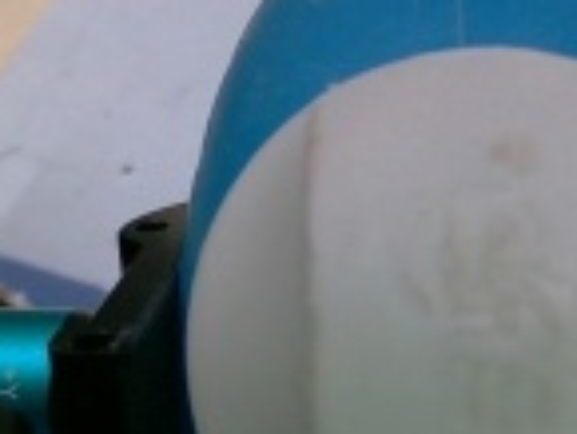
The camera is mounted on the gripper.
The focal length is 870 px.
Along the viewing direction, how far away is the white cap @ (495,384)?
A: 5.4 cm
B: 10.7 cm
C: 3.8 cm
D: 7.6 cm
A: 5.4 cm
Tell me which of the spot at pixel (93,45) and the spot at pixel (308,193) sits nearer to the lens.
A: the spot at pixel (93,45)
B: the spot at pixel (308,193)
B: the spot at pixel (308,193)
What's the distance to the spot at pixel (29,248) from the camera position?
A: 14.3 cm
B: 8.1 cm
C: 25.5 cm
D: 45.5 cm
D: 45.5 cm
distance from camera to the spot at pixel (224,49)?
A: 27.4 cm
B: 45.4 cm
B: 45.4 cm
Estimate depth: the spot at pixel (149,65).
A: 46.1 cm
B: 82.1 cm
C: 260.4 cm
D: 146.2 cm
A: 46.1 cm
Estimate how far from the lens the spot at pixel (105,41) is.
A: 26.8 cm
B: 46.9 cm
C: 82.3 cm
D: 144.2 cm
B: 46.9 cm
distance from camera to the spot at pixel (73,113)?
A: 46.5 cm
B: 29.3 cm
A: 46.5 cm
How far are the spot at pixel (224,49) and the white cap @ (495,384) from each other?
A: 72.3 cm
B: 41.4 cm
B: 41.4 cm
